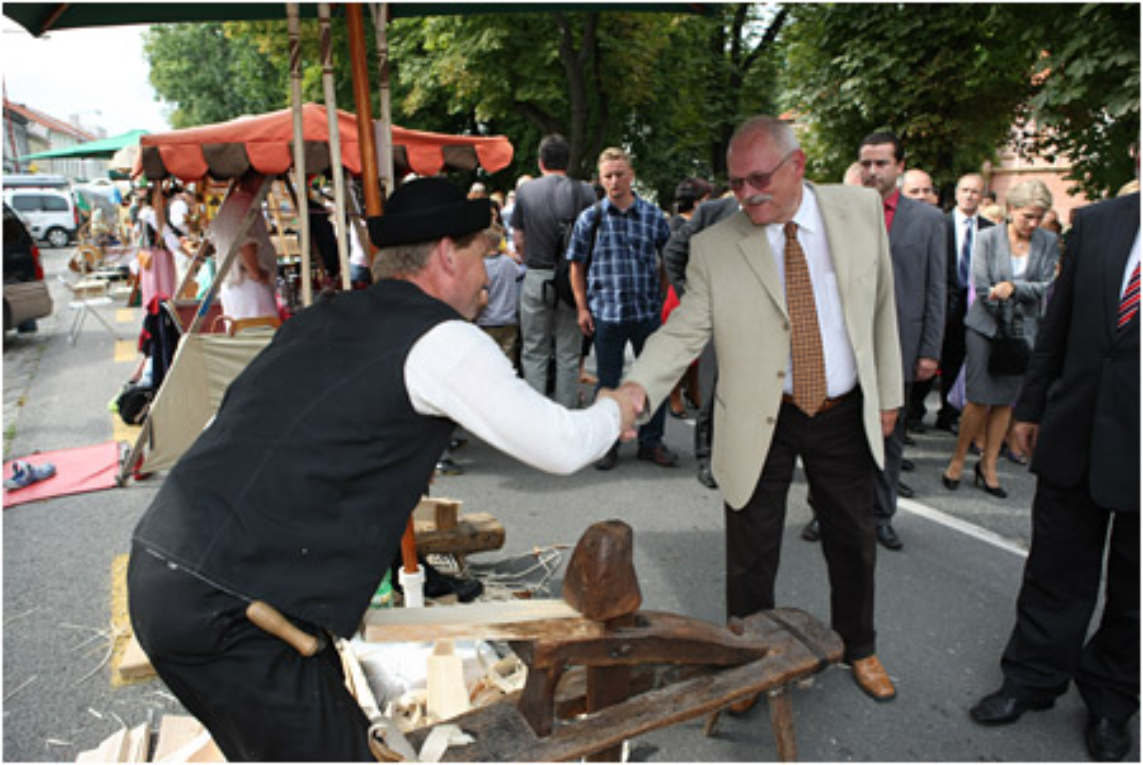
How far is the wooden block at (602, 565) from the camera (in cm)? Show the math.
Edge pixels: (604, 520), (604, 622)
True size ≈ 22.4 cm
Apparent size = 622 - 520 = 102 px
Focal length ≈ 760 px
Depth = focal length * true size / apparent size = 760 * 22.4 / 102 = 166.9 cm
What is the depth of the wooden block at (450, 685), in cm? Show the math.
Edge pixels: (448, 640), (448, 719)
True size ≈ 28.9 cm
Apparent size = 719 - 640 = 79 px
Depth = focal length * true size / apparent size = 760 * 28.9 / 79 = 278.0 cm
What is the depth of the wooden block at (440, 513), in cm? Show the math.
Edge pixels: (413, 513), (460, 513)
True size ≈ 23.8 cm
Apparent size = 460 - 413 = 47 px
Depth = focal length * true size / apparent size = 760 * 23.8 / 47 = 384.9 cm
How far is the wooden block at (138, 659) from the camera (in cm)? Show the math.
Edge pixels: (131, 635), (152, 677)
True size ≈ 19.2 cm
Apparent size = sqrt((152 - 131)^2 + (677 - 635)^2) = 47 px
Depth = focal length * true size / apparent size = 760 * 19.2 / 47 = 310.5 cm
